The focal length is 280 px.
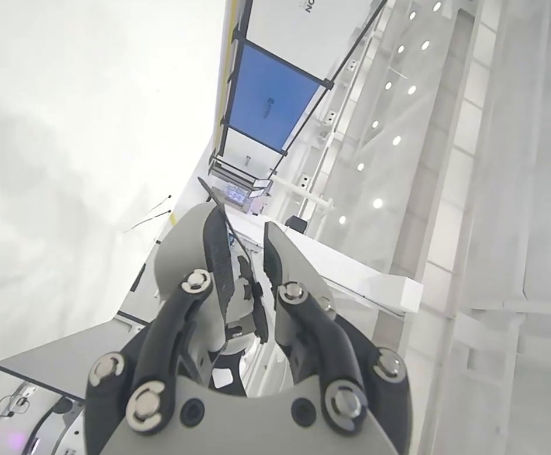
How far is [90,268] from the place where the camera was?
0.420 meters

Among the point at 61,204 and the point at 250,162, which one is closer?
the point at 61,204

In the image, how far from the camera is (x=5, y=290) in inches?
9.37

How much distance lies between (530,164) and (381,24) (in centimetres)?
438.7

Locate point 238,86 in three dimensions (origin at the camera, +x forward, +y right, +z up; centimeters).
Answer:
(276.1, -39.8, 149.2)

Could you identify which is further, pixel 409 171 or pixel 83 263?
pixel 409 171

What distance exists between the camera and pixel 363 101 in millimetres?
5937

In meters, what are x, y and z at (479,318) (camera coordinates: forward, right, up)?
(3.245, 2.290, -1.020)

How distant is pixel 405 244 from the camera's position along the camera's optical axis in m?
4.255

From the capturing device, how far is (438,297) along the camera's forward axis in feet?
11.658

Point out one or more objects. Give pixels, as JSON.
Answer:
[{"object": "strap", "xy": [207, 187]}]

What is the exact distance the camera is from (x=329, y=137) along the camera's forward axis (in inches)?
233.40

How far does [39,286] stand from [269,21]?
8.263ft

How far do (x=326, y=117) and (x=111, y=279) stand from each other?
616.1cm

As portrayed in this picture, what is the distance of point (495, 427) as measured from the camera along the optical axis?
105.14 inches

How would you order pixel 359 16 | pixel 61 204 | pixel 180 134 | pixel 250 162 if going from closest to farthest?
1. pixel 61 204
2. pixel 180 134
3. pixel 359 16
4. pixel 250 162

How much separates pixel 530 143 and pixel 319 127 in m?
3.501

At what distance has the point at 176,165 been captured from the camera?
616 millimetres
